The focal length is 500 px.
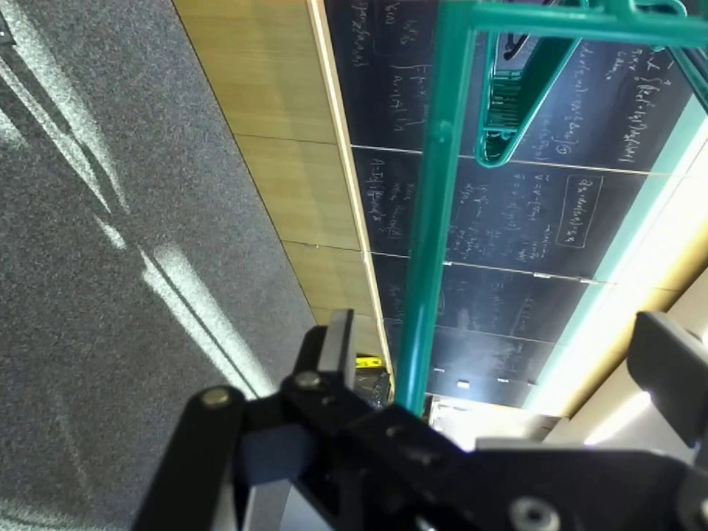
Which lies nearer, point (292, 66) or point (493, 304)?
point (292, 66)

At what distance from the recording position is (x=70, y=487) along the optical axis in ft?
6.62

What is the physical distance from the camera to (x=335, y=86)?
7.791 feet

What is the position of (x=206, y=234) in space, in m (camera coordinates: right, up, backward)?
(-0.773, 0.167, -2.740)

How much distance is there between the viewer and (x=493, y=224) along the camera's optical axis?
298.4 cm

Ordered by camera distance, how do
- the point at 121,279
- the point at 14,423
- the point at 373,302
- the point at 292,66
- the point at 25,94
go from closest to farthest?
the point at 25,94
the point at 14,423
the point at 121,279
the point at 292,66
the point at 373,302

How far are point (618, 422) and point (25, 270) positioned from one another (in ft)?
13.04

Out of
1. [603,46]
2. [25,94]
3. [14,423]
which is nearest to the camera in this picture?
[25,94]

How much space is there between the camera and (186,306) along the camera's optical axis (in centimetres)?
264.0

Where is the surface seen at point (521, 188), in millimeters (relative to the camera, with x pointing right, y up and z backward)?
(904, 417, -2663)

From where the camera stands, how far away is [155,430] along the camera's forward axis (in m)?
2.52

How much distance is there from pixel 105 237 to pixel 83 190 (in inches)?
8.08

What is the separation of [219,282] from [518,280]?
197.8cm

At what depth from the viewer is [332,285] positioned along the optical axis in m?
4.13

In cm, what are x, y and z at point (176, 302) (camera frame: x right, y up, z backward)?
(-86.1, -17.8, -254.3)

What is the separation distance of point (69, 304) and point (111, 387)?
454mm

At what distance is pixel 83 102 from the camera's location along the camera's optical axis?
183.3 cm

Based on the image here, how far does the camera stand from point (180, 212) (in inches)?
97.34

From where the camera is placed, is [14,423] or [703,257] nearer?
[14,423]

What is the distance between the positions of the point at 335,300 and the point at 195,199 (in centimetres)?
199.6

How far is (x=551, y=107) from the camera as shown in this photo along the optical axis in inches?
86.44

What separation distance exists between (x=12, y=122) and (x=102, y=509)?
158.9 cm

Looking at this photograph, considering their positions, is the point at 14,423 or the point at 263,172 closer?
the point at 14,423
